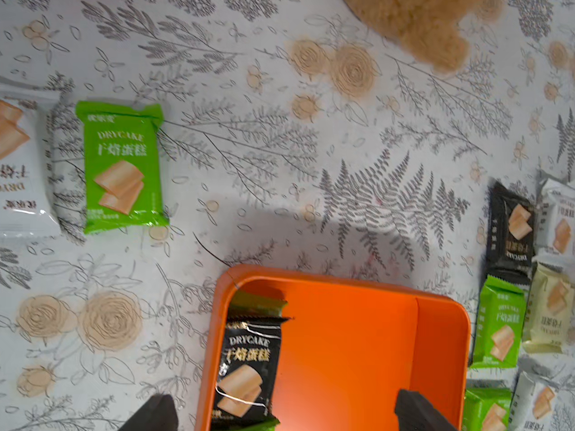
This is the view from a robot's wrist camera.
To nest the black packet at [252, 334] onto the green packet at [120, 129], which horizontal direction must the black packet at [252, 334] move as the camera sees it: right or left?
left
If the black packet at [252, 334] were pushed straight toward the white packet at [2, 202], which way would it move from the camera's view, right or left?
left
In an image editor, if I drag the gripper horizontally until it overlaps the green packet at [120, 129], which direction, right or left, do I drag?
left
